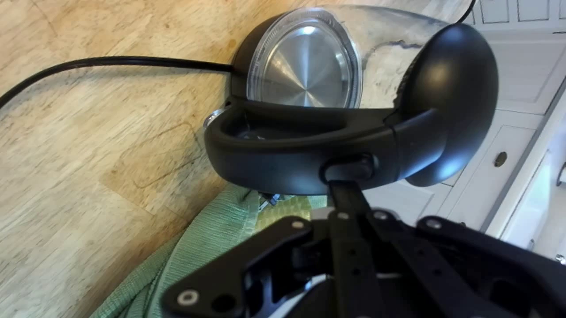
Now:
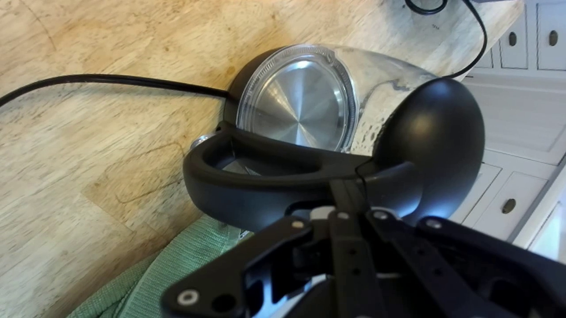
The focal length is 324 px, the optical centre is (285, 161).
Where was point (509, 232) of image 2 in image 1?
[501, 186]
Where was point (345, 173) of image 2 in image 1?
[373, 126]
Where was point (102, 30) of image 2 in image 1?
[101, 11]
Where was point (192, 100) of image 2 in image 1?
[197, 78]
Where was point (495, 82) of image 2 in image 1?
hidden
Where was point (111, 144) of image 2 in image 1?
[123, 130]
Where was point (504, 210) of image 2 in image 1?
[496, 164]
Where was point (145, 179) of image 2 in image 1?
[160, 163]
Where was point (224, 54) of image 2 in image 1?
[224, 27]
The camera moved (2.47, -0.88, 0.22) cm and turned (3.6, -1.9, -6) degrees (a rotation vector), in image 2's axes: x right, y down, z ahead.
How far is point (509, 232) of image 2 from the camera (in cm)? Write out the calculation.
Match in image 1: (501, 186)
Lens distortion: small
Without the rotation = (501, 186) rotated by (-3.6, 1.9, 6) degrees = (514, 231)
Shift in x = 514 − 509 = 5 px, too small to triangulate
Depth by eye ≈ 125.2 cm
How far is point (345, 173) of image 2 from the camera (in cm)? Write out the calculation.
Match in image 1: (373, 126)
Lens distortion: small
Without the rotation = (373, 126) rotated by (-3.6, 1.9, 6) degrees = (386, 156)
Shift in x = 386 − 345 = 41 px
Pixels from centre = 386 − 285 = 101 px
Depth = (focal length × move right − pixels from centre × move ahead) / shift = (324 × 2.47 − 101 × 0.22) / 41 = (800.28 − 22.22) / 41 = 778.06 / 41 = 19.0 cm
